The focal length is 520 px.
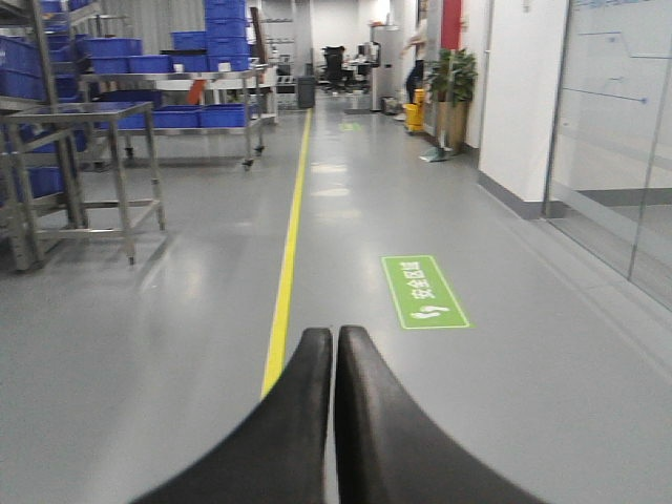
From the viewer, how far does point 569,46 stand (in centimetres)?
291.7

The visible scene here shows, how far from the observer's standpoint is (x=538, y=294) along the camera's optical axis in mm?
2248

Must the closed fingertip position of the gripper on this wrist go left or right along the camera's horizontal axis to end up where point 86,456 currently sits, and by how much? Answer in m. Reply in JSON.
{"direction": "left", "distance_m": 0.681}

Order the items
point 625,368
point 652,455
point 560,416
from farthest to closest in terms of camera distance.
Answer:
point 625,368 > point 560,416 > point 652,455

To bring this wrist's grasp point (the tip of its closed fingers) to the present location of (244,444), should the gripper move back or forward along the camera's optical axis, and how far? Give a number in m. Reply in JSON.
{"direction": "back", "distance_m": 0.049}

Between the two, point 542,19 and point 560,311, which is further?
point 542,19

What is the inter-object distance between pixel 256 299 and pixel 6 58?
5.832ft

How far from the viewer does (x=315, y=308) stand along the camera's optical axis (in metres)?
2.161

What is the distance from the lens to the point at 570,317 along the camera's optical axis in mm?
2059

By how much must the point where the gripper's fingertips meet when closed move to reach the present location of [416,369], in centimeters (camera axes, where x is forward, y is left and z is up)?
(162.2, -26.9, -41.7)

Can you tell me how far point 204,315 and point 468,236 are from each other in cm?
160.4

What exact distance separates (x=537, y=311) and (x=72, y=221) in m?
2.669

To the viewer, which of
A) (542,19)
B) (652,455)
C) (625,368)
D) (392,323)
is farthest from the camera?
(542,19)

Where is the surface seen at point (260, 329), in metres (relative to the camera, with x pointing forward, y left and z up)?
(1.992, 0.287, -0.359)

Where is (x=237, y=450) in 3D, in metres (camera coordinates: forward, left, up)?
(0.069, 0.013, -0.029)

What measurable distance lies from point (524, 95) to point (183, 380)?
2.639m

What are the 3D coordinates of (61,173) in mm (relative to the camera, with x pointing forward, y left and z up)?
(3100, 1623, 367)

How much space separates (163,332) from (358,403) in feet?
6.946

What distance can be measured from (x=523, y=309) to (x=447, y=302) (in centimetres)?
30.0

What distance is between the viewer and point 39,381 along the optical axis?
1.765 m

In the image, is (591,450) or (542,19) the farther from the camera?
(542,19)

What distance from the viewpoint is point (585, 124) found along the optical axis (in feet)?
9.189

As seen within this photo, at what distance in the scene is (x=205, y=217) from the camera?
3.441m

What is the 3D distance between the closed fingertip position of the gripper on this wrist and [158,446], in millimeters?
1529

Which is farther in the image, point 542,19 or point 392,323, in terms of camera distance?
point 542,19

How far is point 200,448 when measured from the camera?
1.412 m

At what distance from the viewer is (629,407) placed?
1553 mm
